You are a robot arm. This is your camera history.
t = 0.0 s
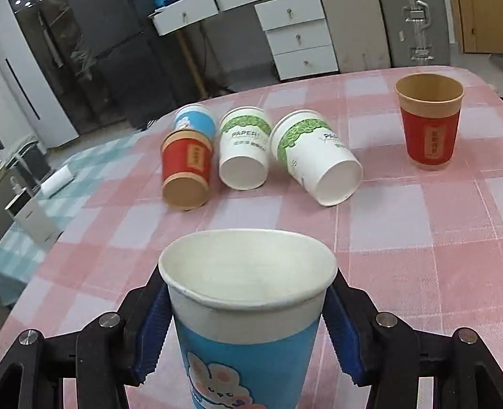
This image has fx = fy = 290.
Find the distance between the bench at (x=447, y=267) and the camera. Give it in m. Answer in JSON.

{"answer_m": 0.188}

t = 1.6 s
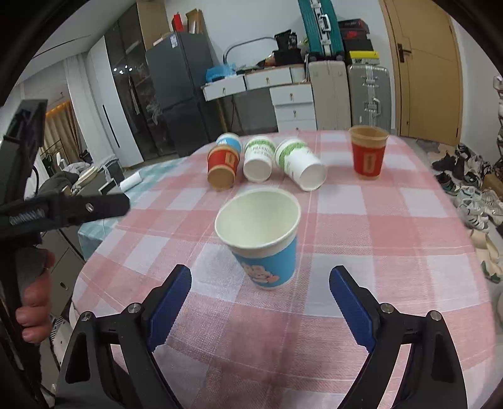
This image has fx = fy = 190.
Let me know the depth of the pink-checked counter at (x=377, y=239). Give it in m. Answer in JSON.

{"answer_m": 0.211}

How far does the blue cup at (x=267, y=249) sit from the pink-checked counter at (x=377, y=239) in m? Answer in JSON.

{"answer_m": 0.161}

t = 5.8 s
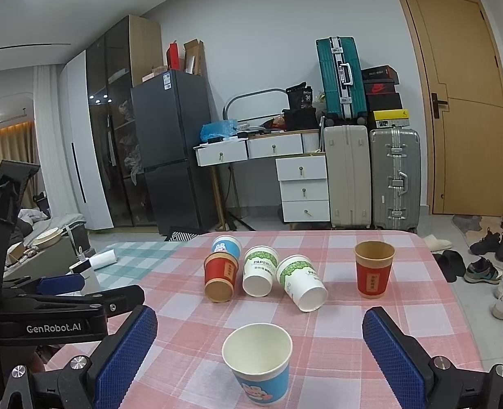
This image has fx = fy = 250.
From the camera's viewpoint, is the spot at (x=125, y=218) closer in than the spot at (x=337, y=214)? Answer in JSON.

{"answer": false}

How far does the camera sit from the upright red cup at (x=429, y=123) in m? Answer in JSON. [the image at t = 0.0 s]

{"answer_m": 0.226}

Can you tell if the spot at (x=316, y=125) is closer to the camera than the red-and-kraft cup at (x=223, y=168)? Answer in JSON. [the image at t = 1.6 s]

{"answer": false}

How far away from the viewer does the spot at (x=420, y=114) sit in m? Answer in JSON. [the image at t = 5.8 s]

{"answer_m": 1.715}

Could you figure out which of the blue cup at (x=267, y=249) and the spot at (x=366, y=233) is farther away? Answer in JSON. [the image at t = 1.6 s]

{"answer": "spot at (x=366, y=233)"}

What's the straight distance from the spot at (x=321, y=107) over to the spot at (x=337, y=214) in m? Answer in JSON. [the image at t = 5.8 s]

{"answer_m": 0.795}

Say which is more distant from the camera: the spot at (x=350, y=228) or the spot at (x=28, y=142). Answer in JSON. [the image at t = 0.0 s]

{"answer": "spot at (x=28, y=142)"}

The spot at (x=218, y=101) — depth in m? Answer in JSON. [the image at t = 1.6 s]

{"answer_m": 1.735}

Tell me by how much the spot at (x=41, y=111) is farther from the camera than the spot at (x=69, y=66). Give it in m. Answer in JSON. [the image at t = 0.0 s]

{"answer_m": 0.374}

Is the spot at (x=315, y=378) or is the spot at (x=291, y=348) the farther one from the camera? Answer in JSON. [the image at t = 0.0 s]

{"answer": "spot at (x=315, y=378)"}

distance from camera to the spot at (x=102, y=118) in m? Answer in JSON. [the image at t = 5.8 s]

{"answer_m": 2.324}

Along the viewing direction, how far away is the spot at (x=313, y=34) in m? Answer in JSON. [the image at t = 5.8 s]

{"answer_m": 1.821}

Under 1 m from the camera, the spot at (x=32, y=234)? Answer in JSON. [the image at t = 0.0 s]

{"answer": true}

